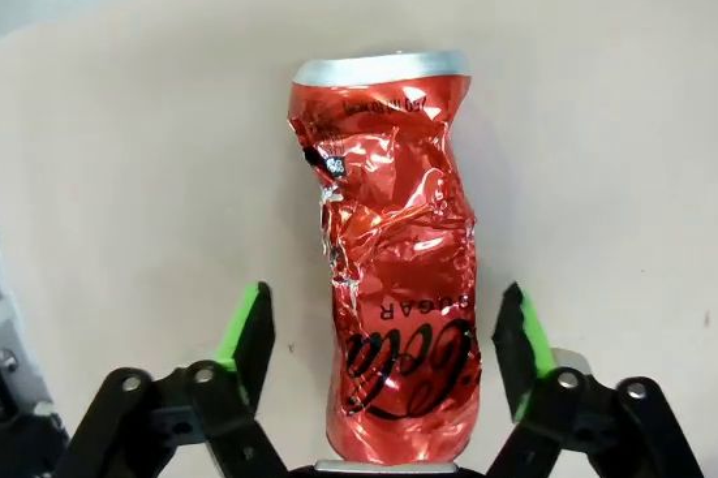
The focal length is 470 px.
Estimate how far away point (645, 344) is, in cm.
17.3
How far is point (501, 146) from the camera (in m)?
0.16
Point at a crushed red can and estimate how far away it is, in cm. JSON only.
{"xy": [370, 119], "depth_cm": 11.8}
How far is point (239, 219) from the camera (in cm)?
16.7
